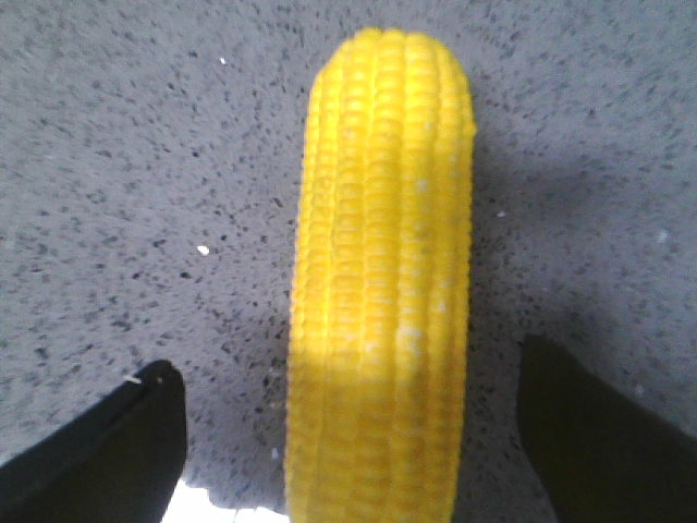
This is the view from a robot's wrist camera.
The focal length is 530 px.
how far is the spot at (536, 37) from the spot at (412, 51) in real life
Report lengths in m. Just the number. 0.079
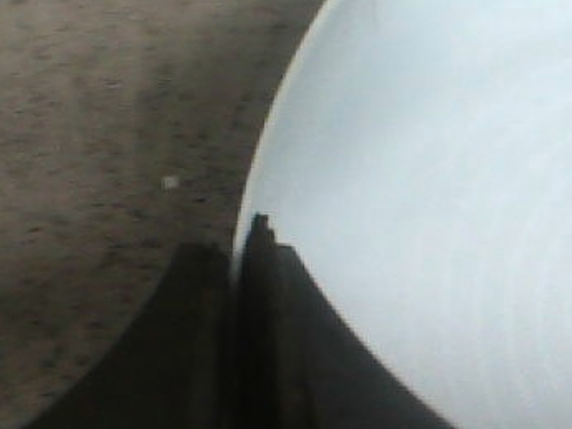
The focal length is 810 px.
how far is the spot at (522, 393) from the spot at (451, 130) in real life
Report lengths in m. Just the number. 0.057
